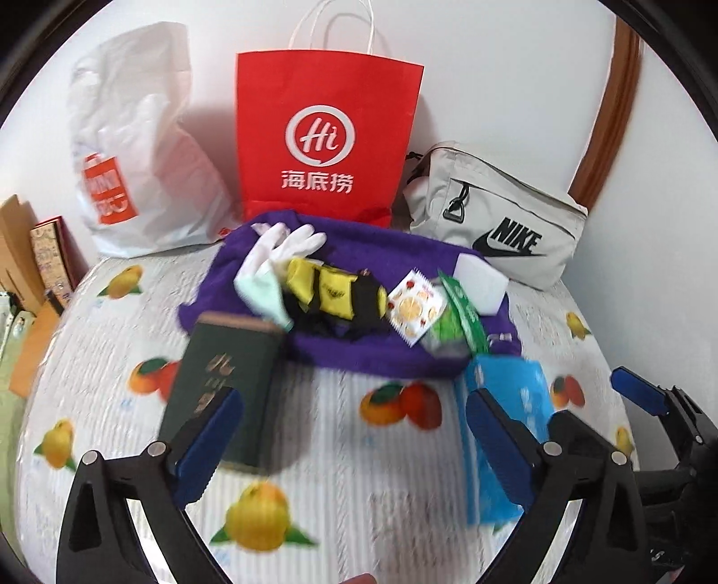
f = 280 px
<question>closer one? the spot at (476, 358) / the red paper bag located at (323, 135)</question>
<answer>The spot at (476, 358).</answer>
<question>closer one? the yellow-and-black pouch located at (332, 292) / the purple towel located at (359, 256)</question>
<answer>The yellow-and-black pouch.</answer>
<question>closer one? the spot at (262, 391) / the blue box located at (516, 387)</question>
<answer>The spot at (262, 391).</answer>
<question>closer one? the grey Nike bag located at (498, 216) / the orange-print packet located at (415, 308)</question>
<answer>The orange-print packet.</answer>
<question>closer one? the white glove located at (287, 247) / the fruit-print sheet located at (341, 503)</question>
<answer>The fruit-print sheet.</answer>
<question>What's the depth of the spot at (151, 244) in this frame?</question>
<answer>29.9cm.</answer>
